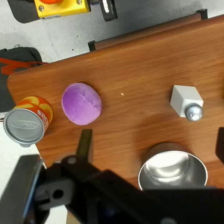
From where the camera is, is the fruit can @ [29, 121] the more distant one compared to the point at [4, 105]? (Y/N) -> N
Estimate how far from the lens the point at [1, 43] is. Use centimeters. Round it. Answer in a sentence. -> The point at [1, 43] sits 107 cm from the camera.
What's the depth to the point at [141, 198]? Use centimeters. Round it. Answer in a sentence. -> The z-distance from the camera to the point at [141, 198] is 8 cm.
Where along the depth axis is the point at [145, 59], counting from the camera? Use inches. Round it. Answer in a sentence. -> The depth of the point at [145, 59] is 14 in.
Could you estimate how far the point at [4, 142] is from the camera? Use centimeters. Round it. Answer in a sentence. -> Seen from the camera, the point at [4, 142] lies at a depth of 131 cm.
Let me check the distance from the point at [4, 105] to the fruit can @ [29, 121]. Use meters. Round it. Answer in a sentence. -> The distance separating the point at [4, 105] and the fruit can @ [29, 121] is roughly 0.86 m.
